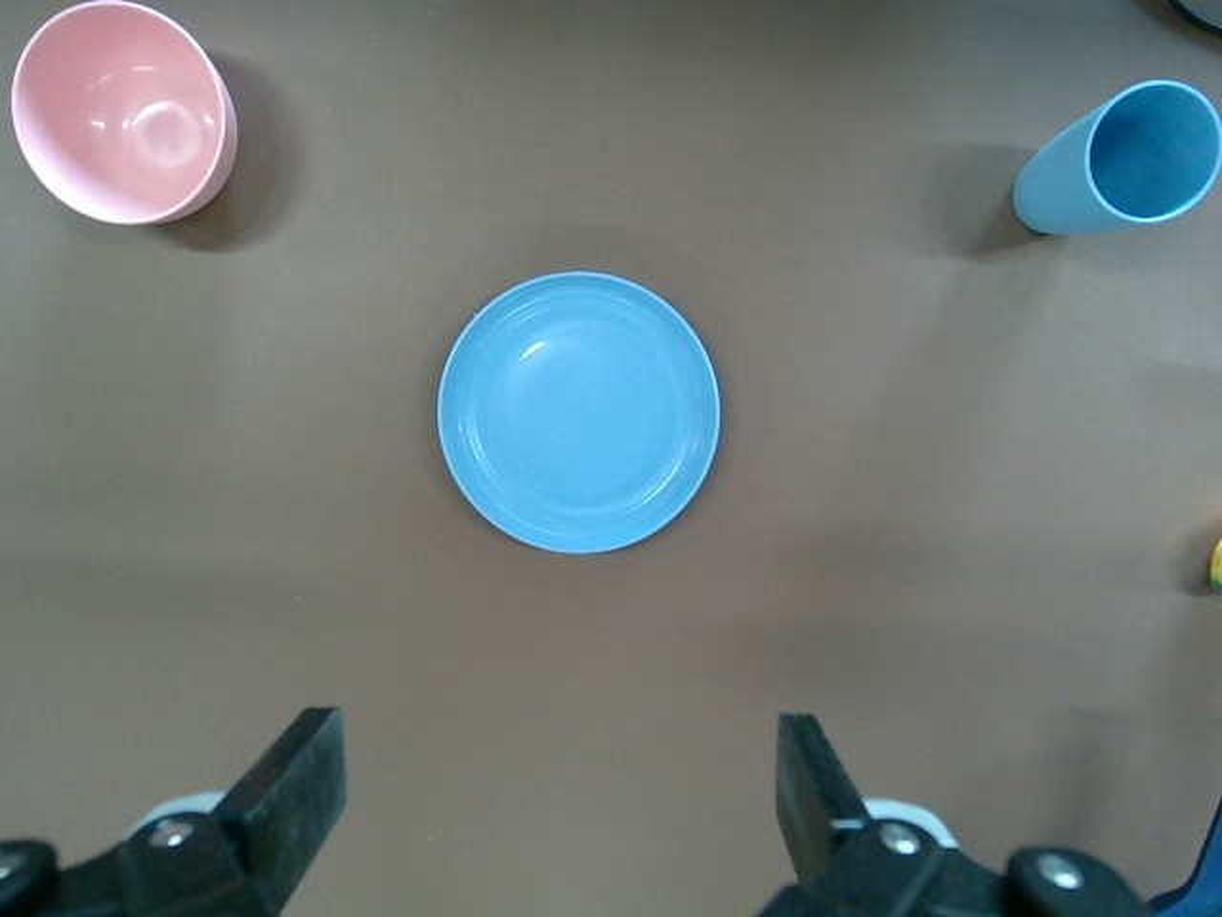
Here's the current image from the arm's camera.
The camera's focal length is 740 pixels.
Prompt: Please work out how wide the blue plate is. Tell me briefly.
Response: Looks like 202mm.

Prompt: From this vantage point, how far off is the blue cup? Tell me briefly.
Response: Roughly 483mm.

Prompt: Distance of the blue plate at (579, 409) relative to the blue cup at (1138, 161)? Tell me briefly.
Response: roughly 410mm

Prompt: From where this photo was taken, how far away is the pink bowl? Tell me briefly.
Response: Estimated at 513mm.

